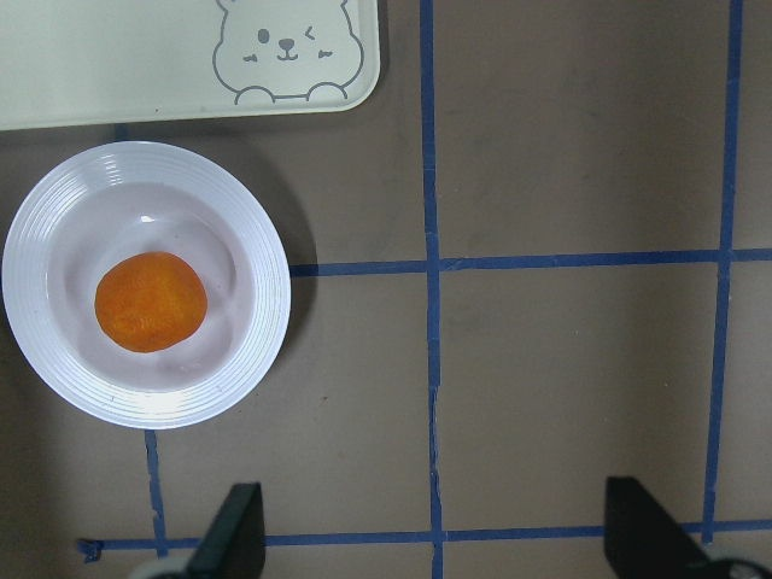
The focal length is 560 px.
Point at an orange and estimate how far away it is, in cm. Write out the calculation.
Pixel: (151, 296)
Edge pixels: (128, 258), (171, 345)
Size in the image = √((171 − 128)² + (345 − 258)²) = 97 px
Physical size ≈ 6.9 cm
Depth = focal length × physical size ÷ size in the image = 560 × 6.9 ÷ 97 = 39.8 cm
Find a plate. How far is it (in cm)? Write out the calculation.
Pixel: (118, 202)
Edge pixels: (146, 142), (146, 427)
Size in the image = 427 − 142 = 285 px
Physical size ≈ 22.1 cm
Depth = focal length × physical size ÷ size in the image = 560 × 22.1 ÷ 285 = 43.4 cm
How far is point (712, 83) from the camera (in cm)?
43.1
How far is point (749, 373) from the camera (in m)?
0.467
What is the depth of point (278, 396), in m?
0.475
